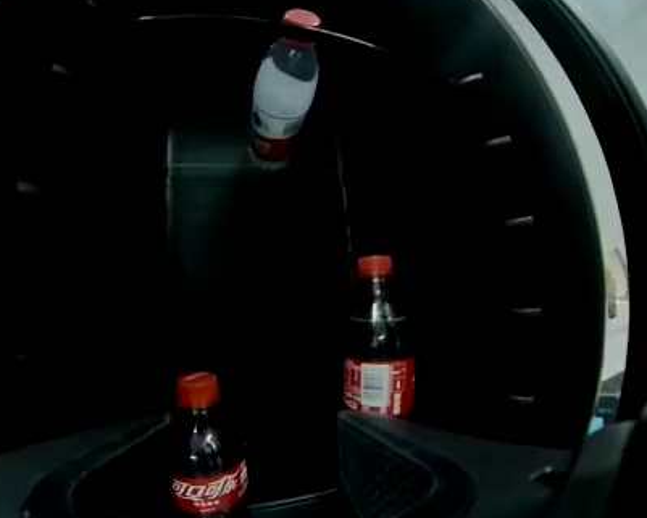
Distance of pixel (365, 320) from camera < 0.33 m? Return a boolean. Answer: True
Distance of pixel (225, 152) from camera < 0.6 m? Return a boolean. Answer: True
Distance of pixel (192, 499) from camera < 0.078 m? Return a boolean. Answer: False
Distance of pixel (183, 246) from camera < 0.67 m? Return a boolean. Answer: True
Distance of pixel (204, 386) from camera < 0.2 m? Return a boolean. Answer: True
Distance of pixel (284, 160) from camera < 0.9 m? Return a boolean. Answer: True
